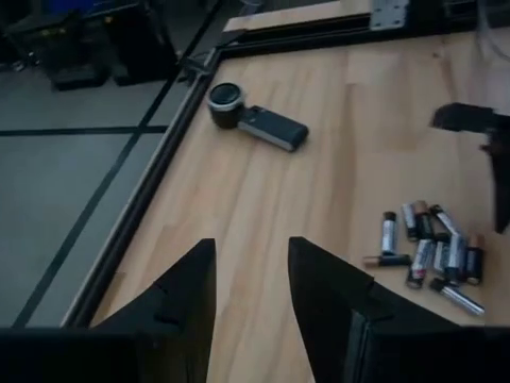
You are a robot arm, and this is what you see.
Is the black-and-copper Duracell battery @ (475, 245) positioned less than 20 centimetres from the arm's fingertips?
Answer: No.
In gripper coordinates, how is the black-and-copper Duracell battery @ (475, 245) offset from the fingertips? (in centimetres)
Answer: Shift 24.2 centimetres right, 10.4 centimetres down and 19.8 centimetres forward.
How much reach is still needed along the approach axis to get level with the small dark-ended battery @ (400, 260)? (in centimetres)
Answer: That'd be 19.8 centimetres.
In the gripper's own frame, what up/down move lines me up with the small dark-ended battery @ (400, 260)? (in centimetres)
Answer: The TCP, moving up or down in the gripper's frame to center on the small dark-ended battery @ (400, 260), needs to go 12.0 centimetres down.
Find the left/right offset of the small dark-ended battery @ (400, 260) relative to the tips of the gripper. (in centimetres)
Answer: Estimate: 17.1 centimetres right.
